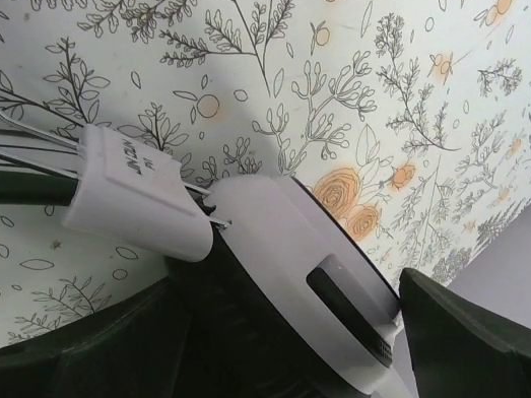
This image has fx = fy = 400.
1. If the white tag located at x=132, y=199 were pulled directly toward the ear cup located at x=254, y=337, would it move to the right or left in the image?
right
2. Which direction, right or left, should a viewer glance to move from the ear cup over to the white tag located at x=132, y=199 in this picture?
left
